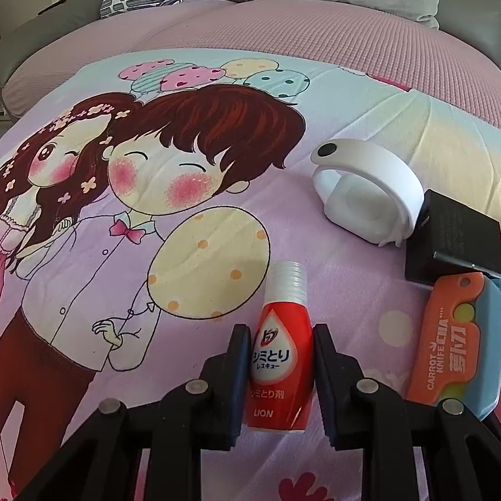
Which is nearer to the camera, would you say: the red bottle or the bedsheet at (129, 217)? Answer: The red bottle.
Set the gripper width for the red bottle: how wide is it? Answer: 0.9 in.
